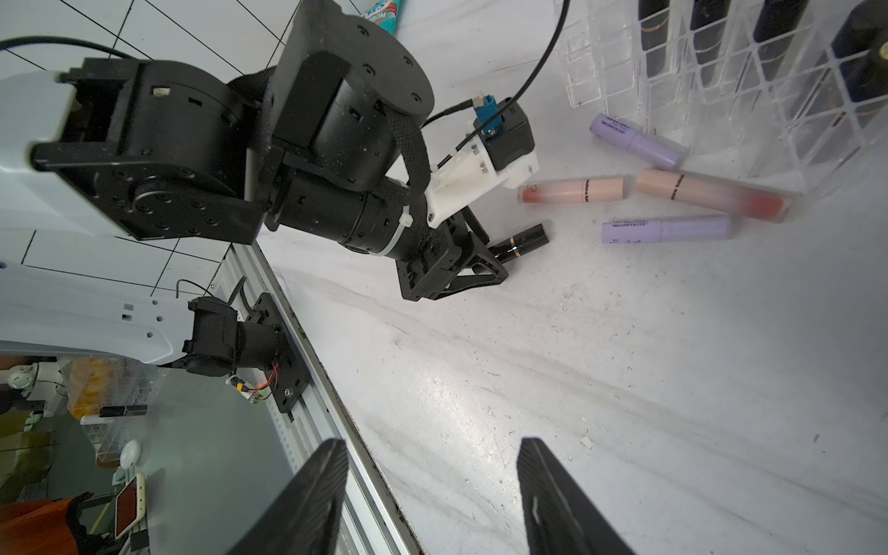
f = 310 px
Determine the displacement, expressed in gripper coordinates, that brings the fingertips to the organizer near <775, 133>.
Right by 0.253m, up by 0.074m and forward by 0.190m.
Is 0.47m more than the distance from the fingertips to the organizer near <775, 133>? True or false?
True.
